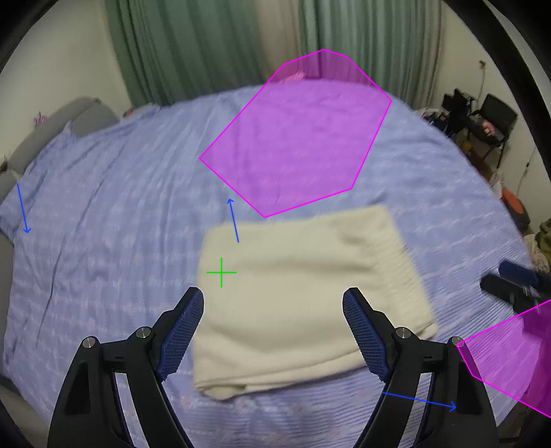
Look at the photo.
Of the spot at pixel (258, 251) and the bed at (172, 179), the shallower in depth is the spot at pixel (258, 251).
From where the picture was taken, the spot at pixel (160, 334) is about seven centimetres away.
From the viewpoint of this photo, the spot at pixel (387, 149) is fifty-one centimetres away.
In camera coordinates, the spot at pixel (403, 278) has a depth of twenty-nine centimetres.
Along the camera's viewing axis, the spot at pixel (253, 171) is forty-seven centimetres out.
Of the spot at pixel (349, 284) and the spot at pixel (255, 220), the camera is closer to the spot at pixel (349, 284).
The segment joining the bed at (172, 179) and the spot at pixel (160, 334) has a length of fifty centimetres.
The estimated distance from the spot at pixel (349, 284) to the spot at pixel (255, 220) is twenty centimetres.
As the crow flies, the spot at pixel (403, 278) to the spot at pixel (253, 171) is thirty-eight centimetres.
